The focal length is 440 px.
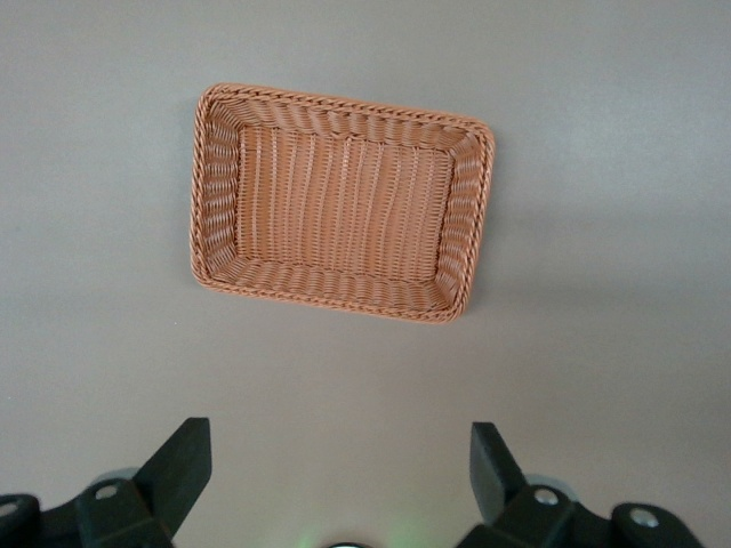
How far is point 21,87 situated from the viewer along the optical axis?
56.2cm

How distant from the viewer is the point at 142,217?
595 mm

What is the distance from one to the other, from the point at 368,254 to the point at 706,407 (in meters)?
0.53

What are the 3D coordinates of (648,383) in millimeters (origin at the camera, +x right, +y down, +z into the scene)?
(395, 148, 622)

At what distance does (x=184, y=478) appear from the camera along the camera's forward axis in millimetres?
129

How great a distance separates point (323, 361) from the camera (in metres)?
0.63

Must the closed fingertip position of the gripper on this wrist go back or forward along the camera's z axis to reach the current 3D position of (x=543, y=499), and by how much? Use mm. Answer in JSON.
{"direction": "back", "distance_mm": 61}

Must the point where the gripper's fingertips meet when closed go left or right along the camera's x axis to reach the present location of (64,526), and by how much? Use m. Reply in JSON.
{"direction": "left", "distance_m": 0.058}

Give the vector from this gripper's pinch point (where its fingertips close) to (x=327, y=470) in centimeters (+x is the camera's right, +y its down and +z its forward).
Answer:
(-5.3, 23.0, 50.7)

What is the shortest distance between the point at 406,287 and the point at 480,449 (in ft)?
1.50

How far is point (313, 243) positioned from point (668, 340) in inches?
19.94

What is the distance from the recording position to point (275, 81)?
551 mm

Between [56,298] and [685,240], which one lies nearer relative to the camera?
[685,240]

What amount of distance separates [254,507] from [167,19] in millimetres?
698

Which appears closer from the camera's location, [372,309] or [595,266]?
[372,309]

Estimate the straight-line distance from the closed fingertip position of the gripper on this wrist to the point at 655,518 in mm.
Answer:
101

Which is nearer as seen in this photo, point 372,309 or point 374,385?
point 372,309

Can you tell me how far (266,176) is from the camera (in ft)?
1.88

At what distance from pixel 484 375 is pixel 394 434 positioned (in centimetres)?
16.0

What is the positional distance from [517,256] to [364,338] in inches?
9.28

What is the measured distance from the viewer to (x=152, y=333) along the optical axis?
632mm

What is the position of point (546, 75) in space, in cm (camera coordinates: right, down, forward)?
(21.7, -24.9, 53.8)

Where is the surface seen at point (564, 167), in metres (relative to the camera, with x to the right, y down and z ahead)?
(0.249, -0.142, 0.561)

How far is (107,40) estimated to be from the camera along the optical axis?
0.55m

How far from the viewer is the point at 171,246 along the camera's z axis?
60.2 cm
